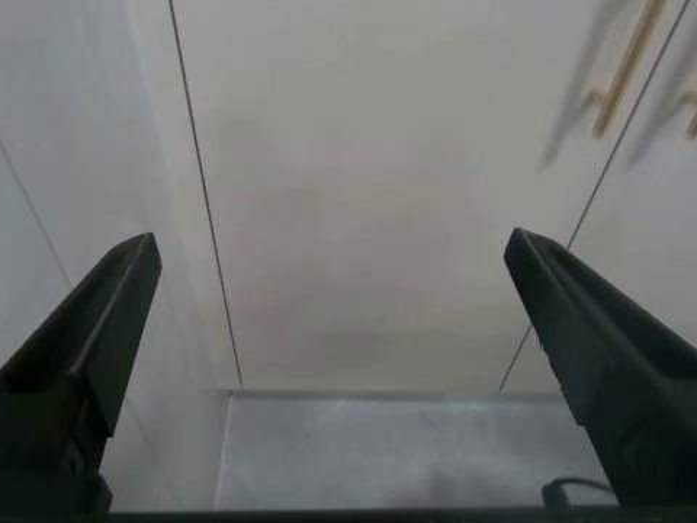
| range to the point at (285,443) | 0.704 m |
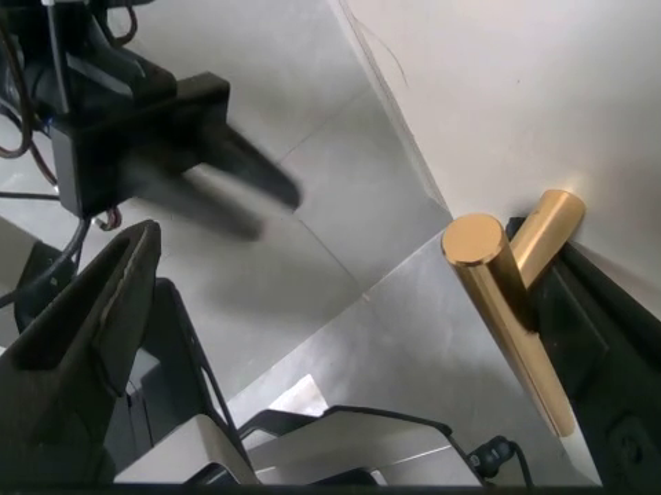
| range to the point at (389,290) | 0.883 m |
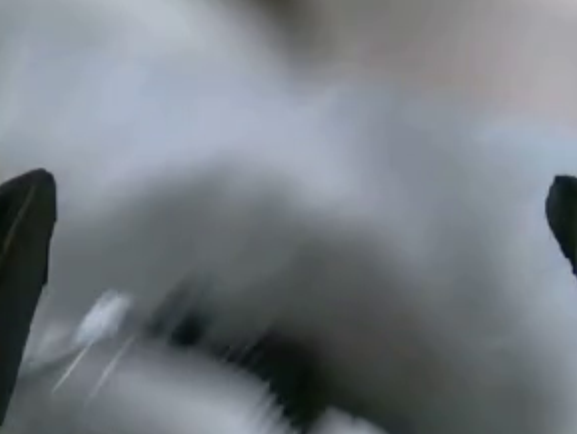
| range to the point at (480,223) | 0.626 m |
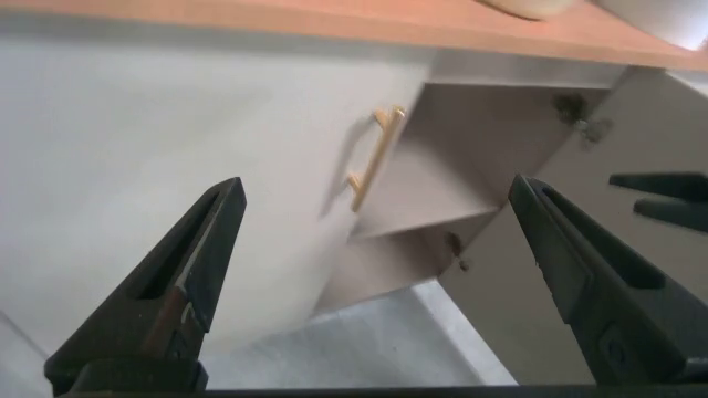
| range to the point at (524,146) | 0.702 m |
